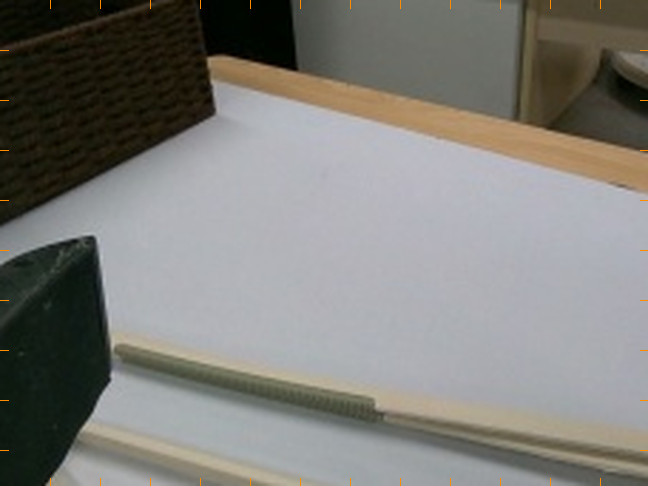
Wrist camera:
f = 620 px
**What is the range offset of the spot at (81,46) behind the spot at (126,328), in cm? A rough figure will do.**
Just about 11 cm.

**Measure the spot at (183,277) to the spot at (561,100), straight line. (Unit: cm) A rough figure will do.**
They're about 165 cm apart.

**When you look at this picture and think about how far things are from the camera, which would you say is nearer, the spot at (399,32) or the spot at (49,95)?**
Should be the spot at (49,95).

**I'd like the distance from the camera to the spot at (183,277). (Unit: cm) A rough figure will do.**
41 cm, roughly.

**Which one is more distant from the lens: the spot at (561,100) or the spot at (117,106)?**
The spot at (561,100), it's more distant.

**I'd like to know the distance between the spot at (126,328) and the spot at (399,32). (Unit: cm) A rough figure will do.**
Around 151 cm, point to point.

